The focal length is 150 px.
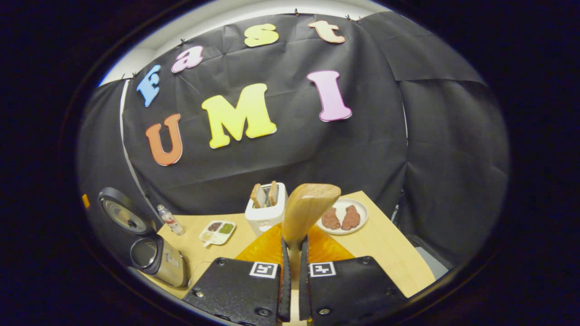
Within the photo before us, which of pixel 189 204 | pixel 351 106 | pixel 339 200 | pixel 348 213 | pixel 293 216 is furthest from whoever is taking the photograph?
pixel 189 204

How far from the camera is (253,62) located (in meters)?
0.561

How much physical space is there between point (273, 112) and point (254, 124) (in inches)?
4.40

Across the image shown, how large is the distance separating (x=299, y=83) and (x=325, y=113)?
0.215 m

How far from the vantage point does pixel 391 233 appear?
33.5cm

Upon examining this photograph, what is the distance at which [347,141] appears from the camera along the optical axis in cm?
67.4

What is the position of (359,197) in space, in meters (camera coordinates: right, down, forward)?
(0.298, 0.159, 0.579)

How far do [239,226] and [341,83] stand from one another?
0.901m

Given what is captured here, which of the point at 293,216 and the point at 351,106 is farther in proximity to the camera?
the point at 351,106

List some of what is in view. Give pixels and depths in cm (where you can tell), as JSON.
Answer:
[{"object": "divided seasoning dish", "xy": [217, 231], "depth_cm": 50.3}, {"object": "small bottle", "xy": [170, 219]}, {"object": "cooker", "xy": [158, 259]}, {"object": "wooden table", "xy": [389, 253], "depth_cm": 26.6}, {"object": "white toaster", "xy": [267, 209], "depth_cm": 40.1}]

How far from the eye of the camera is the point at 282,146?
674 mm

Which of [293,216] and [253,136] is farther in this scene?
[253,136]

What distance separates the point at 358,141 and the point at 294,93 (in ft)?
1.363

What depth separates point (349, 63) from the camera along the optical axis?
1.820 feet

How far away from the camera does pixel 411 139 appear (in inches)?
24.76

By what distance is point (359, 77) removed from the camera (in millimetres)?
586

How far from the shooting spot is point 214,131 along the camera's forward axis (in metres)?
0.647

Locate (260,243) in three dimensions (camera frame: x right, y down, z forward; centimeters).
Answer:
(-2.4, 7.0, 9.8)
